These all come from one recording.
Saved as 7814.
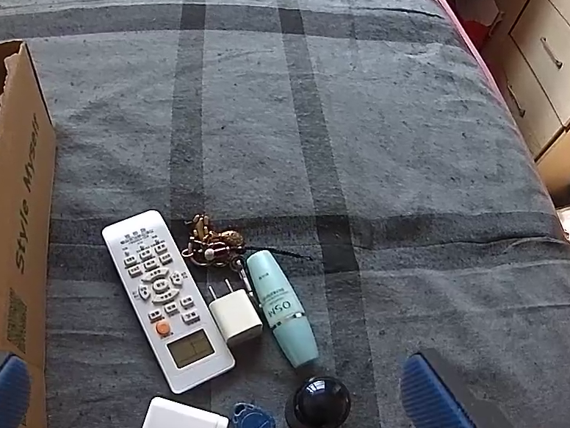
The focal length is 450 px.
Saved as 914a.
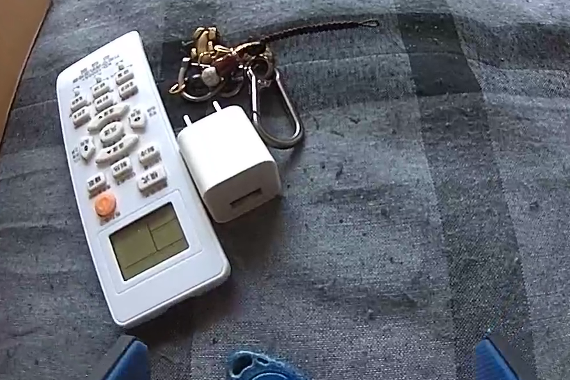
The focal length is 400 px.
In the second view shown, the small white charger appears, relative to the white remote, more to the right.
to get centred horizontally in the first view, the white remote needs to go right.
